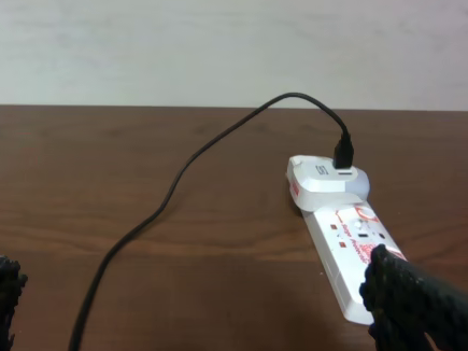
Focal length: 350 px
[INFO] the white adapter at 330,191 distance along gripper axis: 21.5 centimetres.
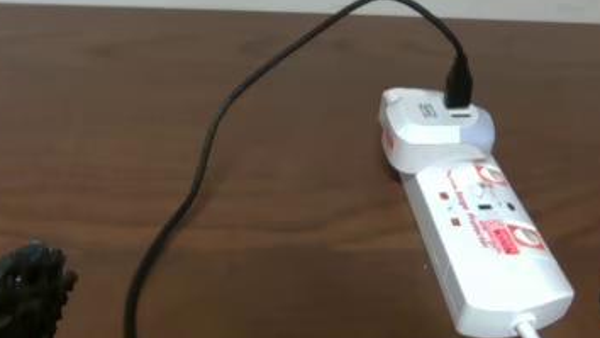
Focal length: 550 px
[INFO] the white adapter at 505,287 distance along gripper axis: 13.9 centimetres.
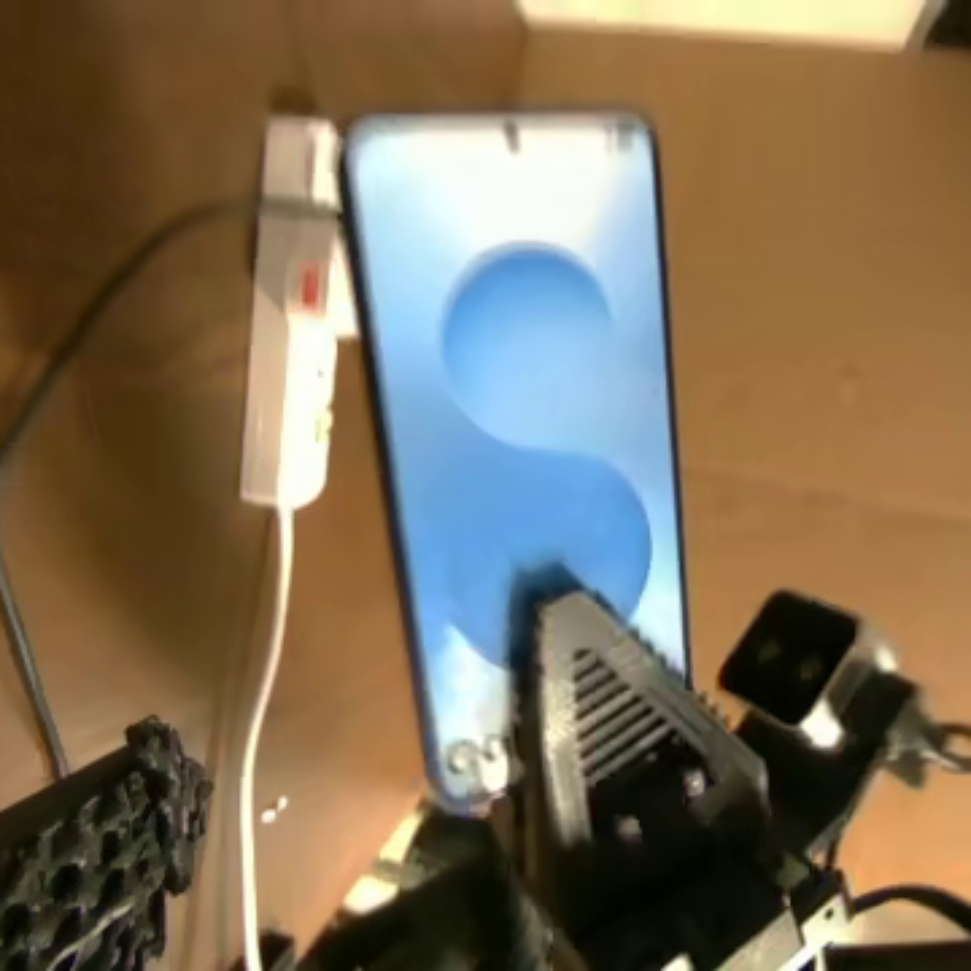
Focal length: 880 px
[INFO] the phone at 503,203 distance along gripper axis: 12.4 centimetres.
